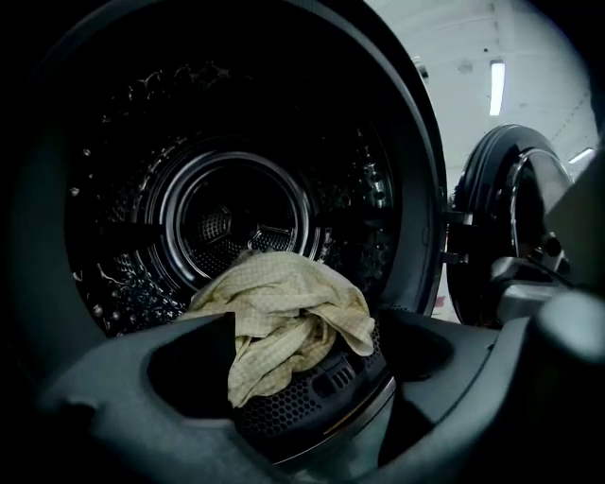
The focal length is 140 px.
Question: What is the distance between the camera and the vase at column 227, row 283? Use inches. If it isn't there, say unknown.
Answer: unknown

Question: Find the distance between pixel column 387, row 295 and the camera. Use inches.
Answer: It's 9.3 inches away.

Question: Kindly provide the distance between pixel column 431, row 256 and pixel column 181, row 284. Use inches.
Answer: About 23.6 inches, straight-line.

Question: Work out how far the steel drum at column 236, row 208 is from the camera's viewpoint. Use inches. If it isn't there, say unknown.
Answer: Roughly 17.0 inches from the viewpoint.

